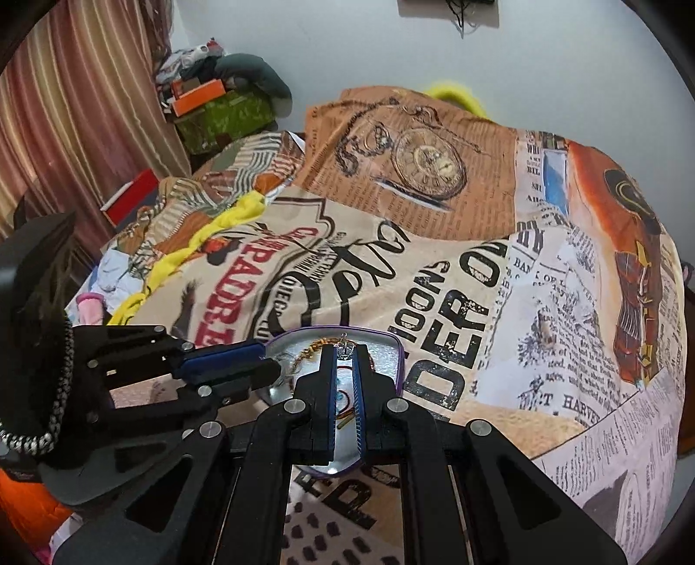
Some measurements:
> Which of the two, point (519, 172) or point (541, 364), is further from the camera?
point (519, 172)
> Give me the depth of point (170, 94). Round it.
~102 centimeters
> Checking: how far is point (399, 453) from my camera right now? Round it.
~7 centimeters
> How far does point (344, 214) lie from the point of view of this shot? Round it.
~38 centimeters
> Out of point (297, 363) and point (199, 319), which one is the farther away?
point (199, 319)
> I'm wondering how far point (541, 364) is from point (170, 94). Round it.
~186 centimeters
